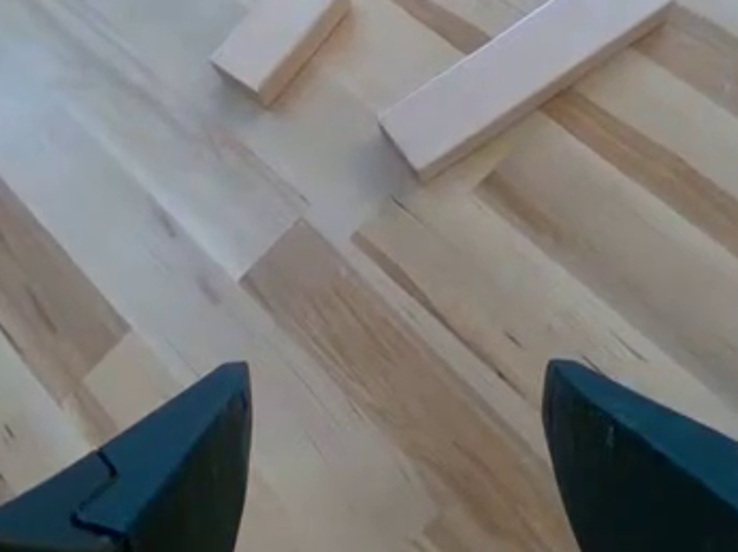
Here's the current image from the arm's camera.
In the pointing direction, the distance still to close between the jaws and the small tan block seen at (280,33) is 21.4 cm.
The gap from the gripper tips to the long tan bar seen at (523,62) is around 19.9 cm.
The sideways correction needed to align the end effector with the small tan block seen at (280,33) is 3.6 cm left.
